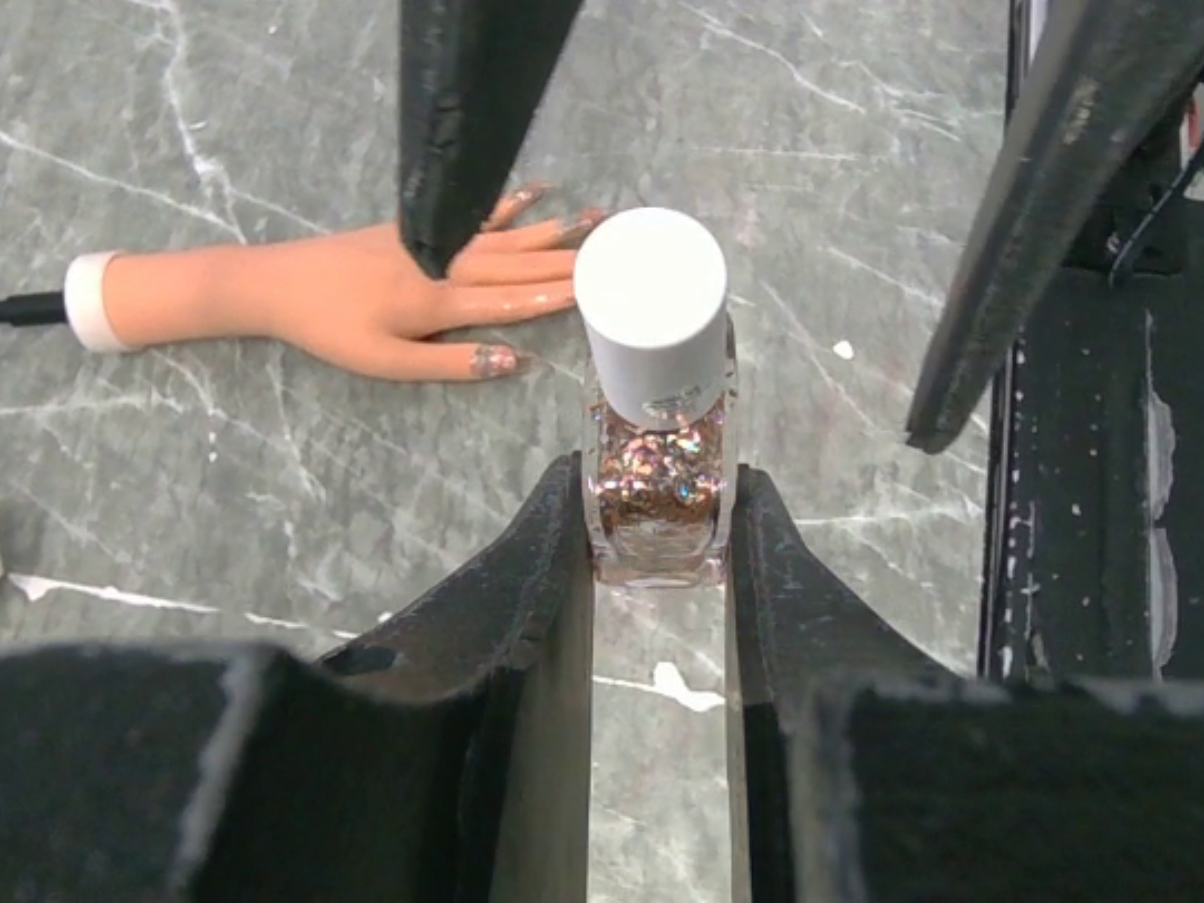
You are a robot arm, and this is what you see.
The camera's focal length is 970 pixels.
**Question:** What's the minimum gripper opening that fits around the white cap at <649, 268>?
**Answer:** 0.6 inches.

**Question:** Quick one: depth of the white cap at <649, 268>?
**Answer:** 3.9 inches.

